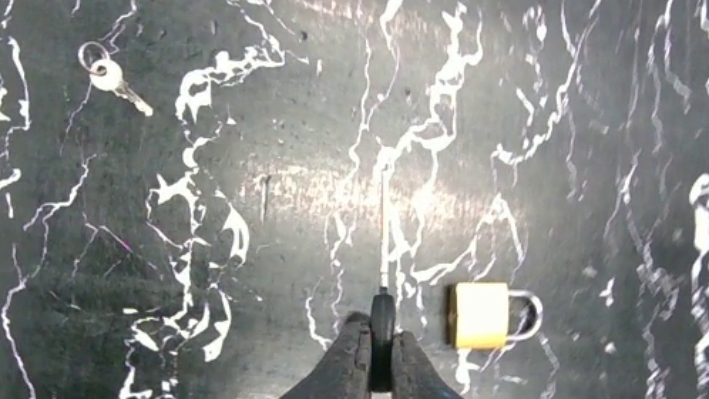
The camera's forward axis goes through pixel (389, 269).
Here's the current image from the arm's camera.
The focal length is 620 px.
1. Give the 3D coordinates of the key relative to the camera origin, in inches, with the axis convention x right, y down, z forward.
(-5.5, -3.7, 11.9)
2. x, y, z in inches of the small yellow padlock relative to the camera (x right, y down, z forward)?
(1.9, 1.0, 13.5)
